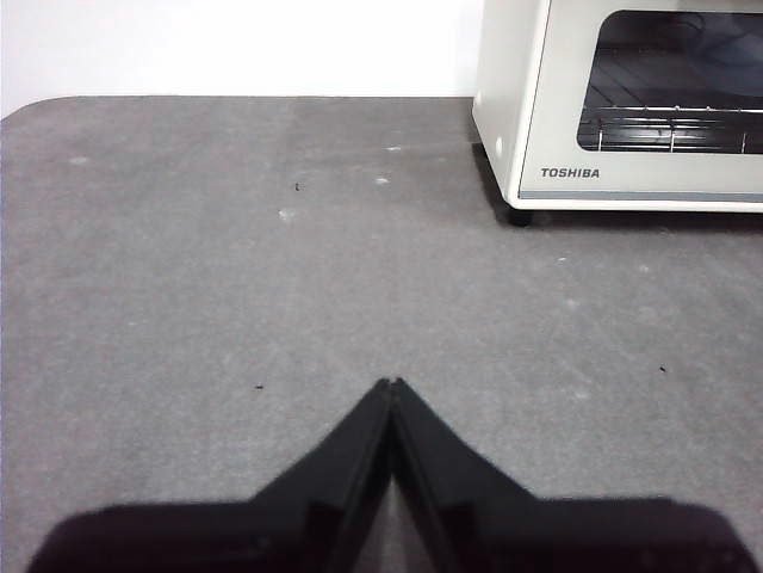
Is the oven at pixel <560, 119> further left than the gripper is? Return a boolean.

False

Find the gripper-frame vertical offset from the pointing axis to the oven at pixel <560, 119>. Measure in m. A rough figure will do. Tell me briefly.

Move 0.05 meters up.

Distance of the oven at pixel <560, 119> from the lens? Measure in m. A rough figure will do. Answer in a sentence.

Looking through the camera, the oven at pixel <560, 119> is about 0.36 meters away.

